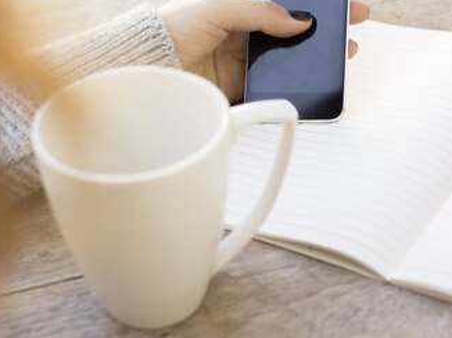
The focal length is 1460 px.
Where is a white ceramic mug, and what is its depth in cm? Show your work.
Pixel: (149, 183)
Opposite edges: (140, 67), (157, 324)
Apparent span = sqrt((157 - 140)^2 + (324 - 67)^2) = 258 px
True span: about 13.3 cm
Depth = focal length * true span / apparent span = 1460 * 13.3 / 258 = 75.3 cm
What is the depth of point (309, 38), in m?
0.959
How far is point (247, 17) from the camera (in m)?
0.940
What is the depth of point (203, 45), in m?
0.944
